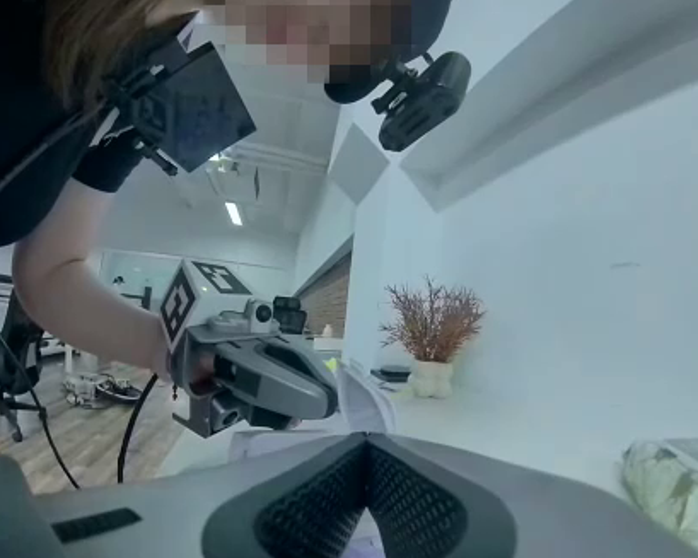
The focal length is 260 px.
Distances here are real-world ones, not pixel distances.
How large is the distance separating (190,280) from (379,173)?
37.54 inches

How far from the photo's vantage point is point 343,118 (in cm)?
115.2

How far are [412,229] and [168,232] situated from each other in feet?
18.565

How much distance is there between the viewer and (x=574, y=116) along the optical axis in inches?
16.22

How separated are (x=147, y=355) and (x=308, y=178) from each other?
4.277 meters

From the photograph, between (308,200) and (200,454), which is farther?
(308,200)

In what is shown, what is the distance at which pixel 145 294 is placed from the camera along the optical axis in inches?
179.95

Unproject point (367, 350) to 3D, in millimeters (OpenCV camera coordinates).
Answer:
(62, 242, 843)

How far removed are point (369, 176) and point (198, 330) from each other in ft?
3.384

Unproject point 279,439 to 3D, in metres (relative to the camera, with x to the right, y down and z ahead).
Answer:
(-0.052, 0.112, 0.159)

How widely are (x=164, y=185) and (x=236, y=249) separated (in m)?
1.938

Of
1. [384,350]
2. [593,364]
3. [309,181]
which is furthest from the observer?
[309,181]

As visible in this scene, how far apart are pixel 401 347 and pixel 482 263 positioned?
0.352 meters

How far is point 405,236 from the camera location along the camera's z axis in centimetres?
88.3

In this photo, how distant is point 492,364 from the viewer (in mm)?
544

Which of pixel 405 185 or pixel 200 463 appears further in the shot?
pixel 405 185

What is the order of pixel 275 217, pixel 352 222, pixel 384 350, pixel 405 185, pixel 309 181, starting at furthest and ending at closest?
pixel 275 217 > pixel 309 181 > pixel 352 222 > pixel 405 185 > pixel 384 350

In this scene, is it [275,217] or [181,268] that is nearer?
[181,268]

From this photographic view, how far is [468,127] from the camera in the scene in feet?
2.212

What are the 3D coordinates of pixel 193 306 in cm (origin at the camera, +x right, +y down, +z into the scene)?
(-13.5, 2.1, 20.6)

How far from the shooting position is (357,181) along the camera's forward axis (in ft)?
3.896

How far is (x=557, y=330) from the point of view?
402mm

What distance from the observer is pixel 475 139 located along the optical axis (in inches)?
28.24
